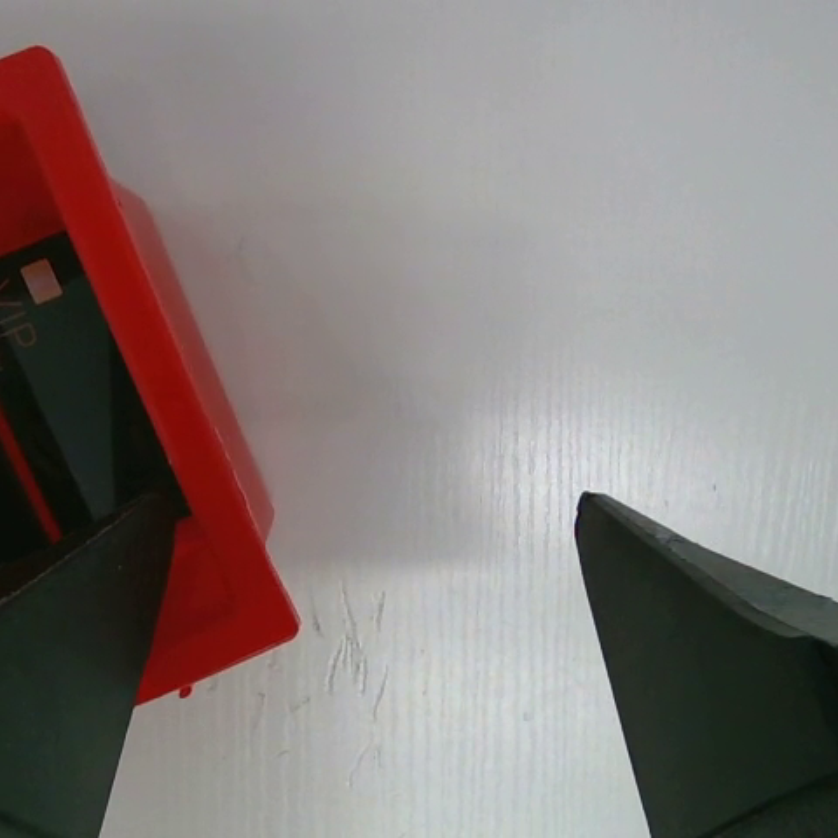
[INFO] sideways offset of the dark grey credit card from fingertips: left 10.4cm
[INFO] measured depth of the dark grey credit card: 20.0cm
